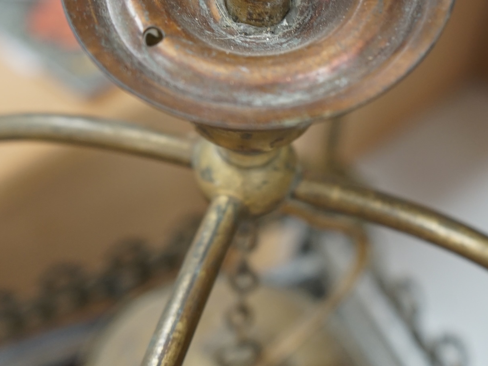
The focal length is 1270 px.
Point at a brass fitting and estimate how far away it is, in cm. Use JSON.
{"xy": [246, 174], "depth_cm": 32.5}
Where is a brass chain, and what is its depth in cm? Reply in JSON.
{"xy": [241, 308], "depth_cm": 39.7}
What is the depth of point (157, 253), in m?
0.552
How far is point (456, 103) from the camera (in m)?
0.736
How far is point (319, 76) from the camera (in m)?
0.280
